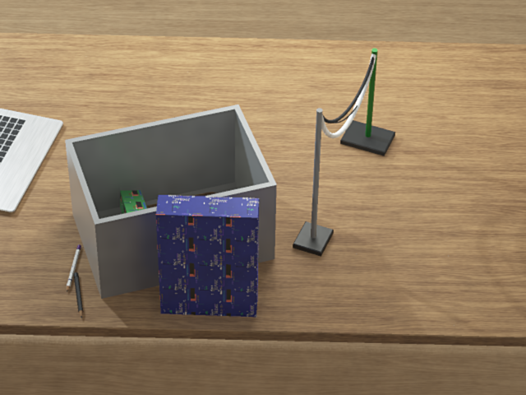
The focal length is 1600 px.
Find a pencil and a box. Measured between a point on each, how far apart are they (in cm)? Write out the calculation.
Pencil: pixel (78, 294), depth ≈ 331.3 cm
Box: pixel (208, 255), depth ≈ 316.2 cm
Gap across the image ≈ 28.8 cm
Depth gap = 331.3 − 316.2 = 15.1 cm
Straight-line distance = √(gap across the image² + depth gap²) = √(28.8² + 15.1²) = 32.5 cm
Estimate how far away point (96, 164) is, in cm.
339.9
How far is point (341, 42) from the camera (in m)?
3.932
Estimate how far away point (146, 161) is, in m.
3.440
